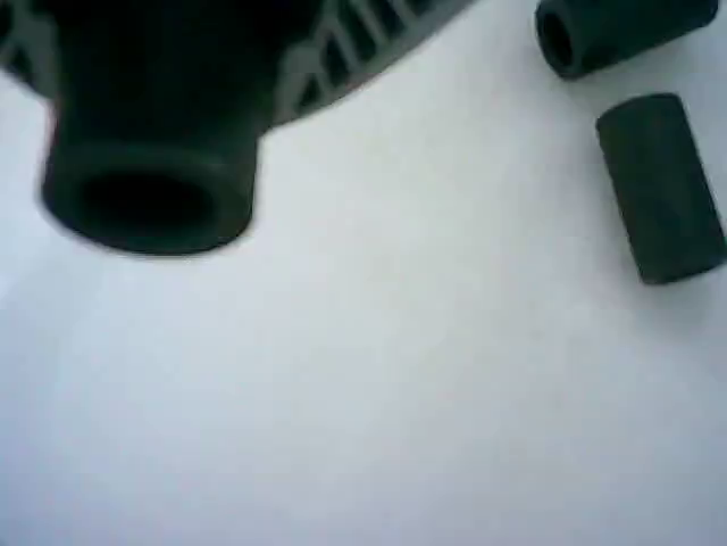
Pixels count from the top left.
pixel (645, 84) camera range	23.3 cm
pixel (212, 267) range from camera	23.4 cm
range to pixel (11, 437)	24.1 cm
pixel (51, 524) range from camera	24.6 cm
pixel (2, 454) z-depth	24.1 cm
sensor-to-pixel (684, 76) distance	23.4 cm
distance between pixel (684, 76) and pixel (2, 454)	36.3 cm
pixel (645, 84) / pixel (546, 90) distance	4.5 cm
